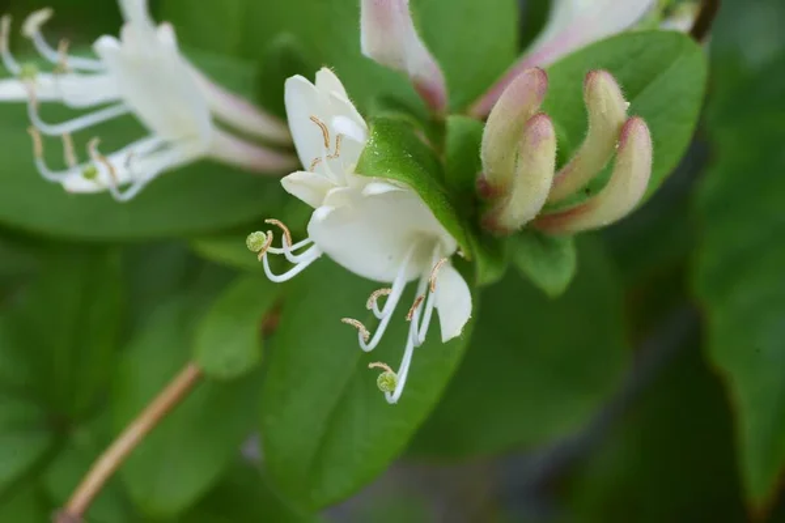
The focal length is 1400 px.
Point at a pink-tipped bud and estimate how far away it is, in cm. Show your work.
Location: (597, 135)
Opposite edges: (560, 200), (614, 79)
Size in the image = √((614 - 560)² + (200 - 79)²) = 133 px
Actual size ≈ 1.5 cm
Distance = focal length × actual size / size in the image = 1400 × 1.5 / 133 = 15.8 cm
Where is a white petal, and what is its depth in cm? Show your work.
Location: (378, 233)
Opposite edges: (309, 225), (454, 242)
Size in the image = √((454 - 309)² + (242 - 225)²) = 146 px
Actual size ≈ 1.7 cm
Distance = focal length × actual size / size in the image = 1400 × 1.7 / 146 = 16.3 cm
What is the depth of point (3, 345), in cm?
21.9
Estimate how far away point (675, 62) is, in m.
0.17
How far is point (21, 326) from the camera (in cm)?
22.3
